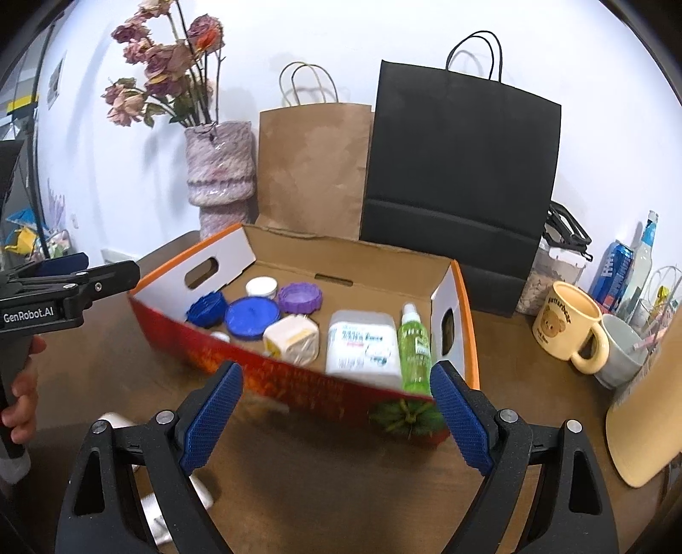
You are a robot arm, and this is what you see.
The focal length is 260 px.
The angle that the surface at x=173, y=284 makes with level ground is 69 deg.
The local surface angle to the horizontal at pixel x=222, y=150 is 89 deg.
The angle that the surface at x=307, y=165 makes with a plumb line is 10 deg.
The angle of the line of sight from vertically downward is 60 deg.
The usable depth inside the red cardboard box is 68 millimetres.
